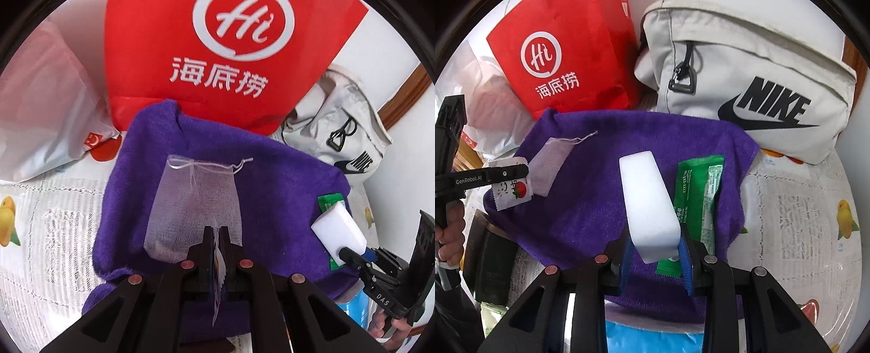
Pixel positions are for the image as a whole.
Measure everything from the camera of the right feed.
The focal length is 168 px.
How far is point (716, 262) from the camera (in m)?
0.072
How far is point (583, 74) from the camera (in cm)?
18.7
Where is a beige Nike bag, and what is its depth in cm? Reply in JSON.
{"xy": [761, 81], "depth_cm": 12.6}
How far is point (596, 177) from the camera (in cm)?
20.3
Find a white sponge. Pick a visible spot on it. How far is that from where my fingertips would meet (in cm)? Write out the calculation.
Where the fingertips would meet: at (657, 231), depth ≈ 12.9 cm
White sponge: at (646, 201), depth ≈ 11.2 cm
Ahead = object depth - fingertip depth = 11.2 - 12.9 = -1.7 cm
Right of the fingertips ≈ -0.7 cm
Down from the fingertips ≈ -2.5 cm
Total distance = √(ahead² + right² + down²) = √((-1.7)² + (-0.7)² + (-2.5)²) = 3.1 cm
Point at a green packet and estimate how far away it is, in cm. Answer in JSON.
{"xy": [699, 195], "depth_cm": 15.4}
